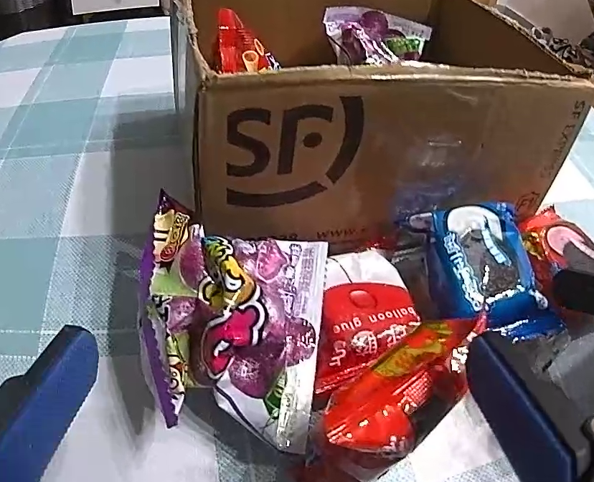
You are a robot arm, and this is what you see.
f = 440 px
Query: From the camera, how far is the surface at <399, 87> (centimeters)? Tell me briefly.
Result: 19cm or so.
Query: I'd like to know which is nearer the camera: the surface at <237, 281> or the surface at <570, 373>. Answer in a sentence.
Result: The surface at <237, 281> is closest.
Query: How far away from the viewer does the surface at <102, 239> sit (centimeters)? Answer in a sentence.
Result: The camera is 27cm from the surface at <102, 239>.
Query: Find the distance between the surface at <320, 262> and the camera. Give it in centimeters. Tell me briefly.
Result: Roughly 23cm.
Query: Work out whether the surface at <142, 200> or the surface at <89, 460> is the more distant one. Tell me briefly.
Result: Probably the surface at <142, 200>.
